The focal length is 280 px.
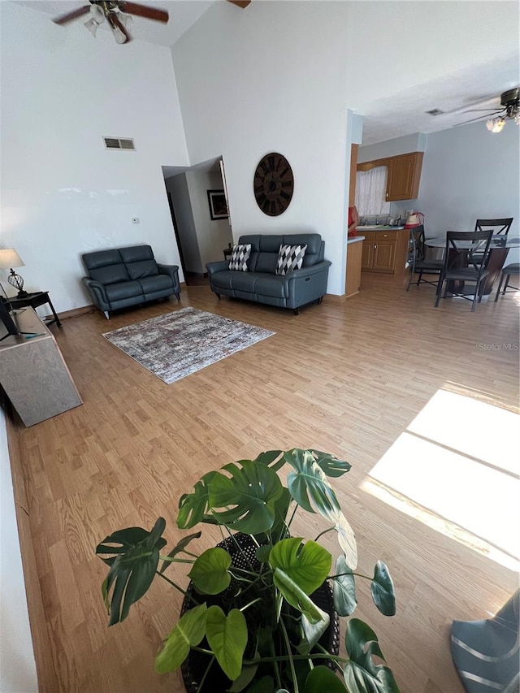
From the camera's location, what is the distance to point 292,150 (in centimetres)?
394

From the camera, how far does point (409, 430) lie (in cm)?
182

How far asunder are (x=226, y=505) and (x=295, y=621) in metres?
0.36

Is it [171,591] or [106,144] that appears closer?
[171,591]

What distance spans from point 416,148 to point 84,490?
6.87 metres

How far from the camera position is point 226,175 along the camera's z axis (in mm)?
5074

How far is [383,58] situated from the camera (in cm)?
283

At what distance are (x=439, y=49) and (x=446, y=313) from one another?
2.57m

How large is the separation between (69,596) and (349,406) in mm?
1811

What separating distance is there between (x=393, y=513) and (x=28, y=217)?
18.9 feet

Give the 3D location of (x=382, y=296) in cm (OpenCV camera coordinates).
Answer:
(189, -77, 439)

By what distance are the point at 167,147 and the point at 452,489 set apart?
6618 millimetres

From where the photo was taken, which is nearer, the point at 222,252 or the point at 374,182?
the point at 374,182

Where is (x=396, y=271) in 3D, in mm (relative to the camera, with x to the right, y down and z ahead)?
(2648, -1454, 5523)

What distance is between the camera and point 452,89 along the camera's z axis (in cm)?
296

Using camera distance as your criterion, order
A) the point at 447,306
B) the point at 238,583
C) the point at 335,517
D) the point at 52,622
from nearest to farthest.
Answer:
the point at 335,517 → the point at 238,583 → the point at 52,622 → the point at 447,306

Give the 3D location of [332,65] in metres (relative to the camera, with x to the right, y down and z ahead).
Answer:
(0.82, -3.17, 3.20)

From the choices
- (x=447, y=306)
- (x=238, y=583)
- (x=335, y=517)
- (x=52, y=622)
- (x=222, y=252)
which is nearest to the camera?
(x=335, y=517)

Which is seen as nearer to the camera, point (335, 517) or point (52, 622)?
point (335, 517)

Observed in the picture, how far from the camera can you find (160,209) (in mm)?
5559

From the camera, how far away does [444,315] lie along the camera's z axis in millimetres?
3520

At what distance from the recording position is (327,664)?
0.71m

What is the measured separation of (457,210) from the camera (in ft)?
17.5
